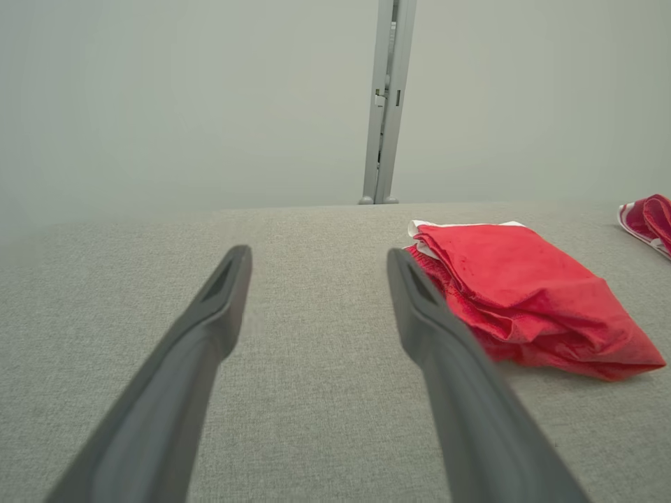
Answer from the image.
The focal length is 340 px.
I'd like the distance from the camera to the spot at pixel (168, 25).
62.9 cm.
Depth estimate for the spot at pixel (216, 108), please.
72.7 cm.
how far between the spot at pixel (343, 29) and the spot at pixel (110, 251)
62.8 cm.
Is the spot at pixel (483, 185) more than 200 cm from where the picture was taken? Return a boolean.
False
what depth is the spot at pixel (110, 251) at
36.8 cm.
